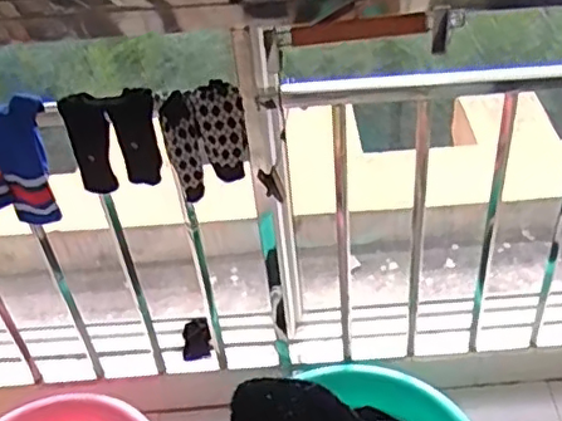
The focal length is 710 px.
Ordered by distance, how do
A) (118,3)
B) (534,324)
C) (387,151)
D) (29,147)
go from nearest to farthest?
1. (118,3)
2. (29,147)
3. (534,324)
4. (387,151)

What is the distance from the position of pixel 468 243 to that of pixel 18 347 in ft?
3.923

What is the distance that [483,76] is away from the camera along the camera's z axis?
1046mm

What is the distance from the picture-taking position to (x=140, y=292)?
188.8cm

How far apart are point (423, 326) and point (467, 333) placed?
0.098 metres

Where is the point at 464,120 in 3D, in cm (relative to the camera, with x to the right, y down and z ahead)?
(54.1, -26.6, 207.1)

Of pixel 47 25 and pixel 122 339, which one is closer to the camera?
pixel 47 25

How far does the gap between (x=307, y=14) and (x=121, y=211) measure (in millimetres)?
1096

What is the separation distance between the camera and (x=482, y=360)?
60.26 inches

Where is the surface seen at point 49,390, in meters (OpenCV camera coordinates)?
(-0.493, 0.384, 1.544)

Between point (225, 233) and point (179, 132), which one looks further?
point (225, 233)

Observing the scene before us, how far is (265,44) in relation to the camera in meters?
1.025

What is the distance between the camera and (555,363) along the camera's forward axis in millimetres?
1575

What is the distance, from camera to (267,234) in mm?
1844

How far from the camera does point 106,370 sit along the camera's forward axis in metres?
1.582

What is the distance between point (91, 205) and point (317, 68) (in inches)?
52.95

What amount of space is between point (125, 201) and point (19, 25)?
0.961 meters

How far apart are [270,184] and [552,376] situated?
3.111ft

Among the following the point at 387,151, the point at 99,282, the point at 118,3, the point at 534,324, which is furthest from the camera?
the point at 387,151

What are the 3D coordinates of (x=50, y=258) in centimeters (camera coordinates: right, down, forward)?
(-64.3, 13.4, 203.0)

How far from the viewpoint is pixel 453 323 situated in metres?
1.588

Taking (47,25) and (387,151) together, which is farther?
(387,151)

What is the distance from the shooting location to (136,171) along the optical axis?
3.695ft
